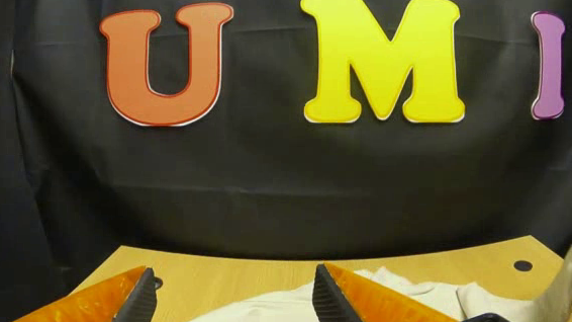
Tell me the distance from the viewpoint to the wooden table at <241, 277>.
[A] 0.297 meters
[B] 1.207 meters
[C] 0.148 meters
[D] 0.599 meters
[D] 0.599 meters
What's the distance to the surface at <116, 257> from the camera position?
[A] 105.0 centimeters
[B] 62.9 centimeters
[B] 62.9 centimeters
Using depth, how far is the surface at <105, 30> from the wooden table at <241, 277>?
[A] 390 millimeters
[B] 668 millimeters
[B] 668 millimeters
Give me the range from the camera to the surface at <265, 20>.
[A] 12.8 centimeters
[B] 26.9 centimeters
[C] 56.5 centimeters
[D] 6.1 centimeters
[C] 56.5 centimeters
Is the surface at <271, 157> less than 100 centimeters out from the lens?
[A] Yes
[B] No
[A] Yes
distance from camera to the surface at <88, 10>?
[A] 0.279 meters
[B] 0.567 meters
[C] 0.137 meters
[B] 0.567 meters
